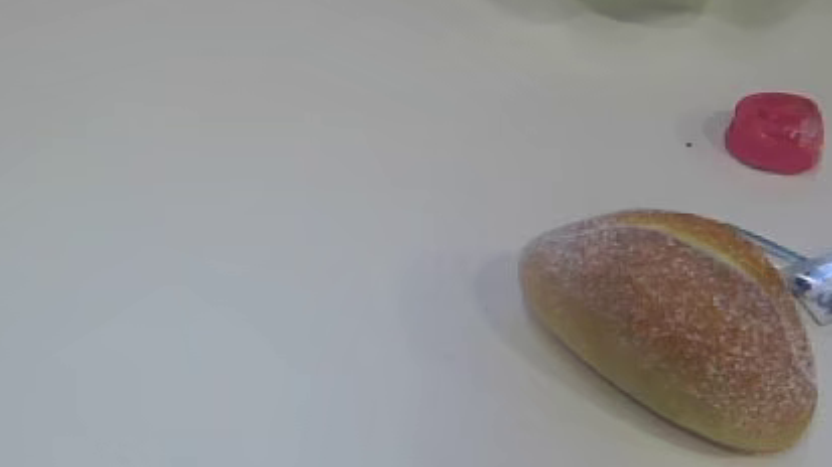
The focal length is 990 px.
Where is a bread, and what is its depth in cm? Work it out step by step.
Location: (659, 296)
Opposite edges: (570, 225), (811, 414)
Size in the image = sqrt((811 - 570)**2 + (414 - 225)**2) = 306 px
Real size ~ 10.7 cm
Depth = focal length * real size / size in the image = 990 * 10.7 / 306 = 34.6 cm
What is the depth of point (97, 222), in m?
0.454
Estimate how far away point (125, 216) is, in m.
0.455
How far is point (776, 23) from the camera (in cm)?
52.5
